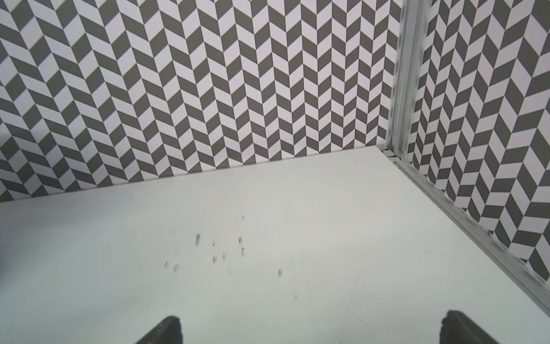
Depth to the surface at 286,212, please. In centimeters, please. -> Roughly 34.4 centimeters
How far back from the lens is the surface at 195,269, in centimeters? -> Roughly 27.8 centimeters
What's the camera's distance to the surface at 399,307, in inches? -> Roughly 8.7 inches
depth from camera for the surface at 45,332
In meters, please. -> Roughly 0.236 meters
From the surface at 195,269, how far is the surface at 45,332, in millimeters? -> Roughly 125 millimeters
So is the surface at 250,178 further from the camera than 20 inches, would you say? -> No
